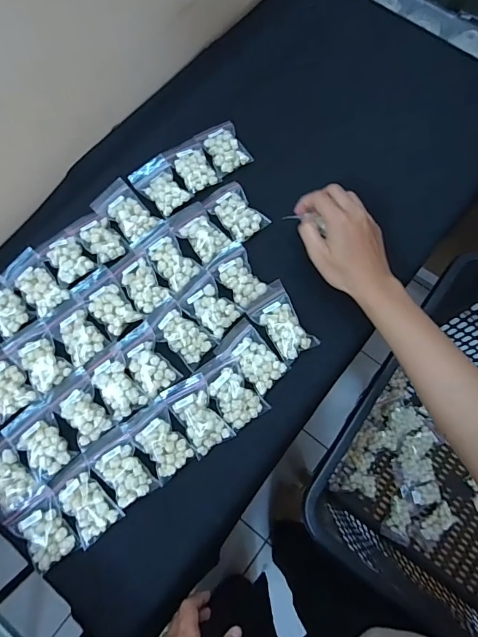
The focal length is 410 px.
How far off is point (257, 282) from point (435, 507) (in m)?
0.57

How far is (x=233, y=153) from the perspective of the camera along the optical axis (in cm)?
48.4

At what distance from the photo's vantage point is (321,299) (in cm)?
43.7

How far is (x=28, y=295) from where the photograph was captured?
1.437 feet

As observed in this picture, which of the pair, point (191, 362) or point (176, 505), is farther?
point (191, 362)

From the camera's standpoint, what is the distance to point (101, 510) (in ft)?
1.25

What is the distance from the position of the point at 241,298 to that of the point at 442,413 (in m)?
0.22

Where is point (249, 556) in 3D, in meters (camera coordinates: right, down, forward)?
(0.026, 0.646, 1.121)

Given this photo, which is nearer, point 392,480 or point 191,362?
point 191,362

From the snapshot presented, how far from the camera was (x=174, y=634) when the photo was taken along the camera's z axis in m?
0.36

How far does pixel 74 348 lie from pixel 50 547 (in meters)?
0.18

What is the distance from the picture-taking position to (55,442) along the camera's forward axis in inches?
15.61

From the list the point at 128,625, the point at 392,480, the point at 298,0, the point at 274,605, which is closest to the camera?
the point at 128,625

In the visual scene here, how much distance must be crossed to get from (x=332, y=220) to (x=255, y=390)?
7.35 inches

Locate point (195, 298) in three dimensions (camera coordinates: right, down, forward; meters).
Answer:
(-0.049, -0.022, 0.441)

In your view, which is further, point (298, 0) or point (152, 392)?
point (298, 0)

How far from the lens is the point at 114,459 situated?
0.39 metres

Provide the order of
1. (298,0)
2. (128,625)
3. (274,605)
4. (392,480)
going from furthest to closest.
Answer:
(274,605)
(392,480)
(298,0)
(128,625)

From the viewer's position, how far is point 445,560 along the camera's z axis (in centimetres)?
72.7

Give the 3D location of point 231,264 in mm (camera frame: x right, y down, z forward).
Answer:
(-9, -59, 445)

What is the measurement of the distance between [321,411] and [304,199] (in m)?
0.85

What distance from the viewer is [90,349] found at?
0.42 m

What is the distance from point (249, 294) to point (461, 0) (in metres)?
0.96
